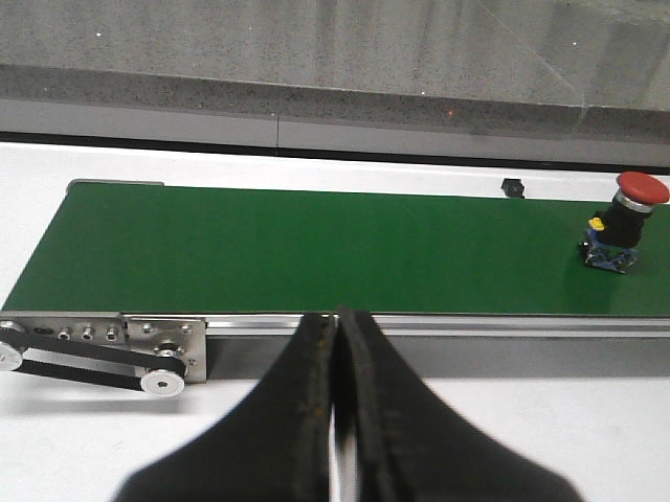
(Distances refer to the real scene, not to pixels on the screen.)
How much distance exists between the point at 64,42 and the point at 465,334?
574 mm

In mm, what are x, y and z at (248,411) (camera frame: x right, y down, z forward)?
(-13, 26, 74)

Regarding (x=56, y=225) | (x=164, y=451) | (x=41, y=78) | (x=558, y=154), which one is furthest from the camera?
(x=558, y=154)

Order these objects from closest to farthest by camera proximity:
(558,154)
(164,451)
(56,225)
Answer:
1. (164,451)
2. (56,225)
3. (558,154)

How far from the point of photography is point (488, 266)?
0.412 metres

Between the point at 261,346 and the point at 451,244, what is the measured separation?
17.8 cm

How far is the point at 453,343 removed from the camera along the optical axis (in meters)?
0.437

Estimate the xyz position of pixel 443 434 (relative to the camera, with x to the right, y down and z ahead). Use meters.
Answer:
(0.014, 0.027, 0.068)

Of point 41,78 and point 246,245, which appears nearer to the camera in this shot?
point 246,245

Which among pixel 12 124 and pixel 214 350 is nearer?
pixel 214 350

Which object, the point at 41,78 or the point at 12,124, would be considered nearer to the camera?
the point at 41,78

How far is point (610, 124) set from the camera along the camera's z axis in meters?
0.647

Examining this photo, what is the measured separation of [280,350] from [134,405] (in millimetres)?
112

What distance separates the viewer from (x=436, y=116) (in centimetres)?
62.5

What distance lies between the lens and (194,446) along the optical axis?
0.064 m

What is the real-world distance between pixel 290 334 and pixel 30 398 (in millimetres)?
184

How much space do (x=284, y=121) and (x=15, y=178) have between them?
301mm

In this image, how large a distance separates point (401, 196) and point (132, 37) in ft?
1.405

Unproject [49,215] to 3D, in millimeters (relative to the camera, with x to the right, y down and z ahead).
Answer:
(-283, -12, 513)

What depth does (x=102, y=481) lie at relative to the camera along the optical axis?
31.9cm

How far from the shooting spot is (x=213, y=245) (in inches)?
15.79

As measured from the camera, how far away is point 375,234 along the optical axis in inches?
17.01

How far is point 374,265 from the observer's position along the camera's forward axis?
401 millimetres
